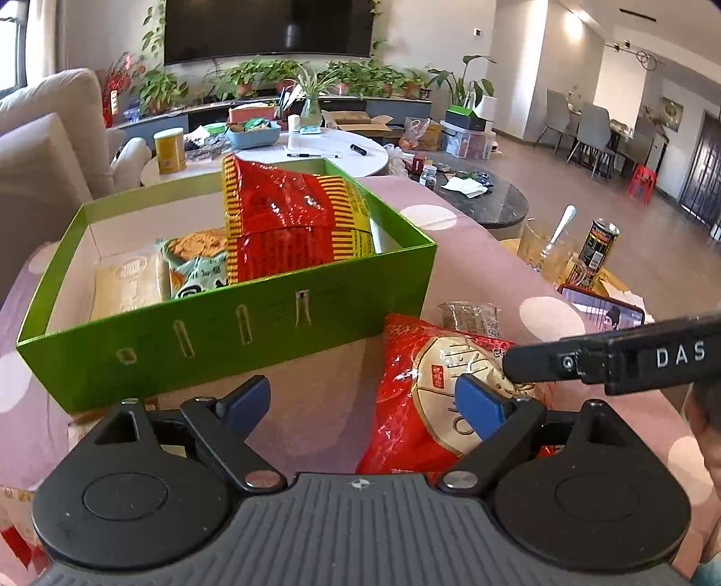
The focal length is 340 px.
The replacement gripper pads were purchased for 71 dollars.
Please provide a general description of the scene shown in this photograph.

A dark gripper is positioned over a table with a pink, white-spotted cloth, on which an open green box holding several packages and a red packet are placed. Behind it is a bright living area with a beige armchair, a cluttered white round table, leafy plants and a large dark screen on the wall. Grey chairs stand around a dining area further back on the right.

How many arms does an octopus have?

An octopus has eight arms.

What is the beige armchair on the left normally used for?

It is normally used for sitting.

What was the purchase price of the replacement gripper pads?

71 dollars

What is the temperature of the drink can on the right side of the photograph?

The temperature of the can cannot be determined from the photograph.

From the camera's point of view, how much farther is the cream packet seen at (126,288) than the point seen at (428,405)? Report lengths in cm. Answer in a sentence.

The cream packet seen at (126,288) is 7.5 cm farther back.

